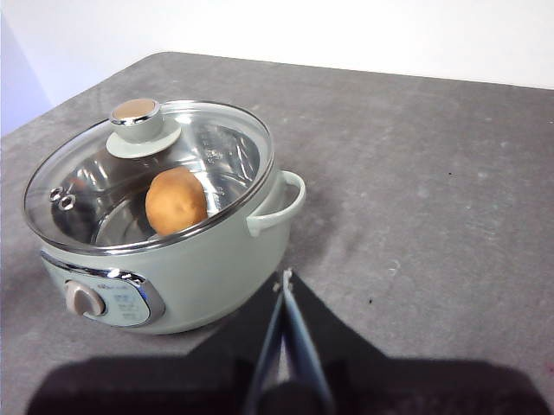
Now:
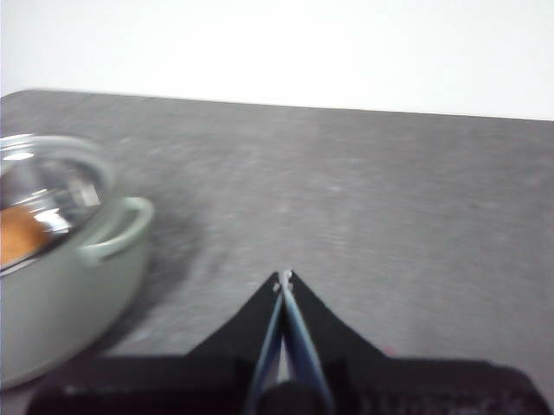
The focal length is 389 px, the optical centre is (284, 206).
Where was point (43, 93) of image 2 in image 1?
[178, 56]
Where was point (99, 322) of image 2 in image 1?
[250, 287]
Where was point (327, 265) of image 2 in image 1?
[475, 261]
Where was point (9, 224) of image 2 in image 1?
[176, 183]
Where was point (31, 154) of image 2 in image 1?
[194, 119]
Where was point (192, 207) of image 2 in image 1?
[324, 181]
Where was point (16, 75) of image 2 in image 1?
[154, 37]
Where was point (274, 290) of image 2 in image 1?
on the gripper
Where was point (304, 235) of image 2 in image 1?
[447, 224]
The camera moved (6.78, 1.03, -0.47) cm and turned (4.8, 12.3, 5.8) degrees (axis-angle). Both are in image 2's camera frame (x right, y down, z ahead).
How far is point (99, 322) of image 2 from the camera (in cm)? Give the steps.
Same point in image 1: (250, 287)
Lens distortion: small
Corrected for the turn = (250, 287) rotated by (-4.8, -12.3, -5.8) degrees = (172, 334)
Disparity in x = 172 − 99 = 73 px
Pixels from centre = 172 − 284 = -112 px
Depth = (focal length × move right − pixels from centre × move ahead) ÷ disparity = (389 × 6.78 − (-112) × (-0.47)) ÷ 73 = (2637.42 − 52.64) ÷ 73 = 2584.78 ÷ 73 = 35.4 cm
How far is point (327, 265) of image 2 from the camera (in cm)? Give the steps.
Same point in image 1: (475, 261)
Lens distortion: small
Corrected for the turn = (475, 261) rotated by (-4.8, -12.3, -5.8) degrees = (387, 275)
Disparity in x = 387 − 327 = 60 px
Pixels from centre = 387 − 284 = 103 px
Depth = (focal length × move right − pixels from centre × move ahead) ÷ disparity = (389 × 6.78 − 103 × (-0.47)) ÷ 60 = (2637.42 − (-48.41)) ÷ 60 = 2685.83 ÷ 60 = 44.8 cm
